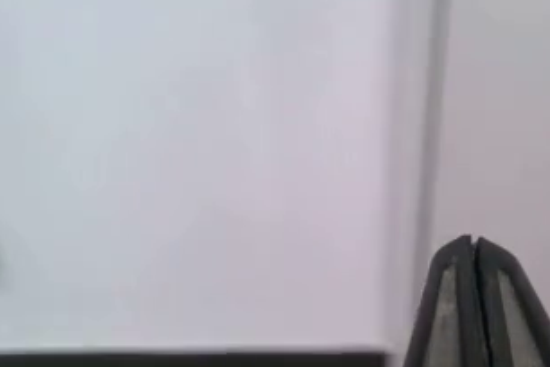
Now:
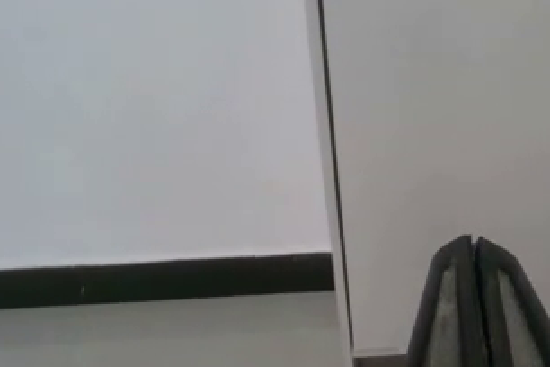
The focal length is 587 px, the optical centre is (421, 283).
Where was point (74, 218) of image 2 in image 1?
[144, 308]
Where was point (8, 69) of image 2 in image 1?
[107, 180]
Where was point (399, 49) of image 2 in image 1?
[493, 226]
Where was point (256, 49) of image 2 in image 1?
[333, 173]
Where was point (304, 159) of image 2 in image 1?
[364, 266]
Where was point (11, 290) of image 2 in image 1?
out of view
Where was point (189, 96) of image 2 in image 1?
[267, 209]
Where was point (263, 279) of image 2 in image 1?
out of view
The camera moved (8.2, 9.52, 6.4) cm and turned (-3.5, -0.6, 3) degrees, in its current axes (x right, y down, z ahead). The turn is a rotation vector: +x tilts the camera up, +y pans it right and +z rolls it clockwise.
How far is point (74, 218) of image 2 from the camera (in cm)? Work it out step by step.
In image 1: (144, 308)
Lens distortion: small
With the camera's turn undone = (144, 308) rotated by (3.5, 0.6, -3) degrees = (153, 286)
Disparity in x = 153 - 74 = 79 px
Pixels from centre = 153 - 421 = -268 px
Depth = (focal length * move right - pixels from centre * move ahead) / disparity = (587 * 8.2 - (-268) * 6.4) / 79 = (4813.4 - (-1715.2)) / 79 = 6528.6 / 79 = 82.6 cm
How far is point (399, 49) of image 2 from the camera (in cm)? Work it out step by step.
In image 1: (493, 226)
Lens distortion: small
With the camera's turn undone = (493, 226) rotated by (3.5, 0.6, -3) degrees = (496, 186)
Disparity in y = 186 - 49 = 137 px
Pixels from centre = 186 - 283 = -97 px
Depth = (focal length * move down - pixels from centre * move ahead) / disparity = (587 * 9.52 - (-97) * 6.4) / 137 = (5588.24 - (-620.8)) / 137 = 6209.04 / 137 = 45.3 cm
